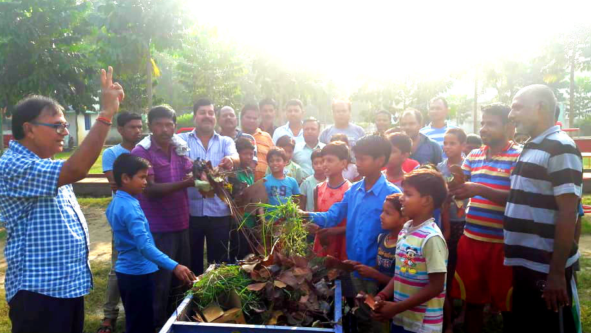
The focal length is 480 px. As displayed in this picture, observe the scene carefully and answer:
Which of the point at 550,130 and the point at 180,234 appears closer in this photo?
the point at 550,130

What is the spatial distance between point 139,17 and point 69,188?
6159 millimetres

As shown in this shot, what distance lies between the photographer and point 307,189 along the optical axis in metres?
4.53

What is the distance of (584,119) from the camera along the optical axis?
1211 inches

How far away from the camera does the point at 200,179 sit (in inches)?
146

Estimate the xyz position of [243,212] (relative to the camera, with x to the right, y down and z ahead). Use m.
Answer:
(-0.43, 0.37, 3.92)

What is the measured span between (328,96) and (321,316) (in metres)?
12.4

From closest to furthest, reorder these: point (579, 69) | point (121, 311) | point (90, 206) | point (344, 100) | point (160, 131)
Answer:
point (160, 131)
point (121, 311)
point (344, 100)
point (90, 206)
point (579, 69)

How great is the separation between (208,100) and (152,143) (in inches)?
33.7

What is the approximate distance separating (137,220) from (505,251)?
2.35m

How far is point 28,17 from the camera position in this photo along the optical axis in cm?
938

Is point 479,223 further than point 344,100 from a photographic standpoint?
No

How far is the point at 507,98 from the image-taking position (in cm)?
3181

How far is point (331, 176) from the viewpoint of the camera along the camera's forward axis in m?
3.96

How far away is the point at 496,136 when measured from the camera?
11.0 ft

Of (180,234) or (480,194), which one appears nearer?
(480,194)

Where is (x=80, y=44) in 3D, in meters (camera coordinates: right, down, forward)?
(-4.60, -2.62, 10.39)

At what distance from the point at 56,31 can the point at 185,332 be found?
29.8 ft

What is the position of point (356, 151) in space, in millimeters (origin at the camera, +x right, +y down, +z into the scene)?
(416, -105, 3252)

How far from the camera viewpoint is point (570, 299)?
8.89 ft

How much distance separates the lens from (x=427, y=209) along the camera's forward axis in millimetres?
2752

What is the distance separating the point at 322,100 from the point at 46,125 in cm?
1112

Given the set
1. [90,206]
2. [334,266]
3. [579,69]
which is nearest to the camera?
[334,266]
